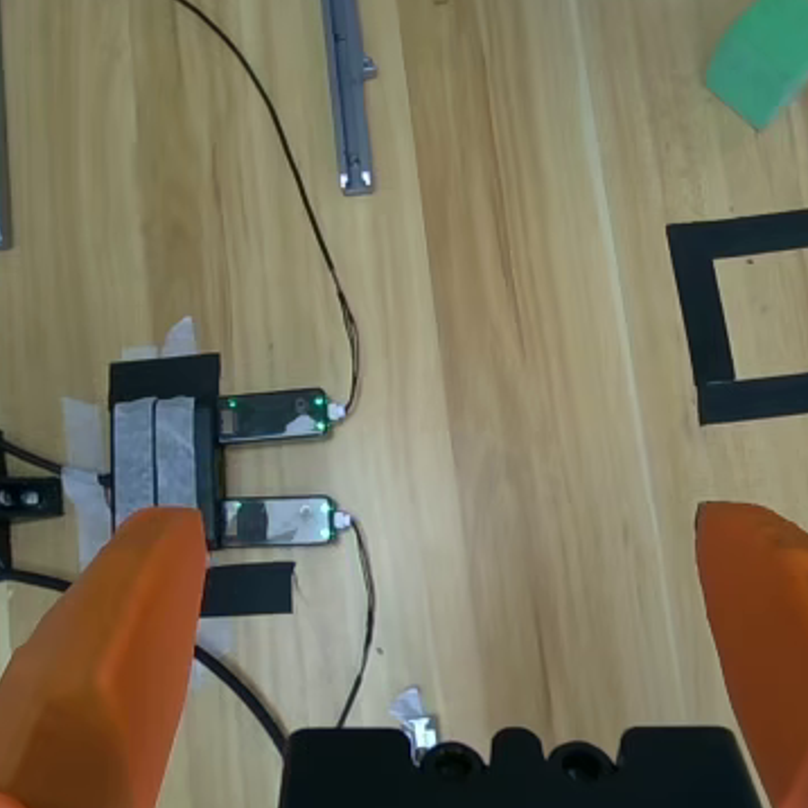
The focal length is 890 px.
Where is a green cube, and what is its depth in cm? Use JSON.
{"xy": [775, 48], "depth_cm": 40.2}
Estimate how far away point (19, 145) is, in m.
0.458
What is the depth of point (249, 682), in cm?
41.9
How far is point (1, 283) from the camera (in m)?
0.449
